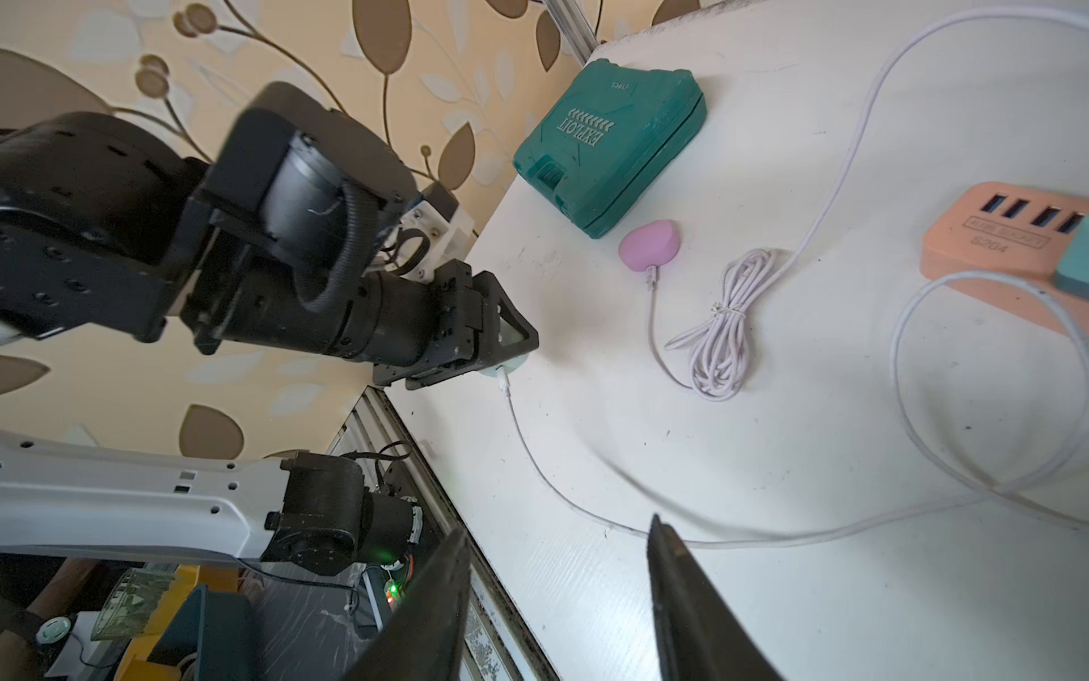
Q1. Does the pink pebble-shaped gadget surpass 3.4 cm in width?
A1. yep

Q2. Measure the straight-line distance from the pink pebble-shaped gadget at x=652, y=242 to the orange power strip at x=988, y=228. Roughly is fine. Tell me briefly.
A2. Close to 22 cm.

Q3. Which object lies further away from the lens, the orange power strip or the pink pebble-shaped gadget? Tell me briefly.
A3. My answer is the pink pebble-shaped gadget.

